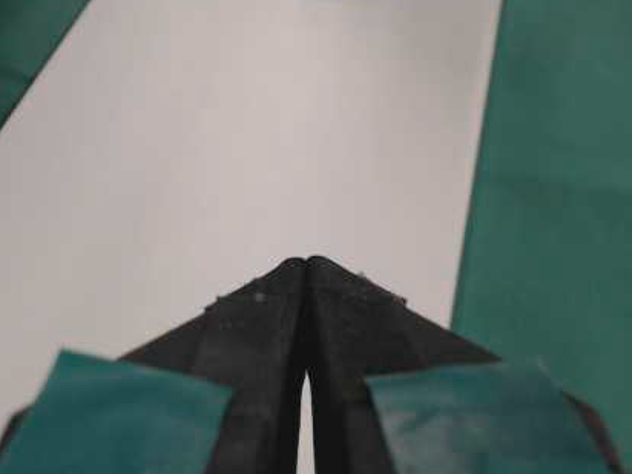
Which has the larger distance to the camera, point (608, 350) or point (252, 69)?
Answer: point (252, 69)
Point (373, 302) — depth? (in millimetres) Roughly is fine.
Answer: 121
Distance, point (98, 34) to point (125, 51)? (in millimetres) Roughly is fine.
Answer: 22
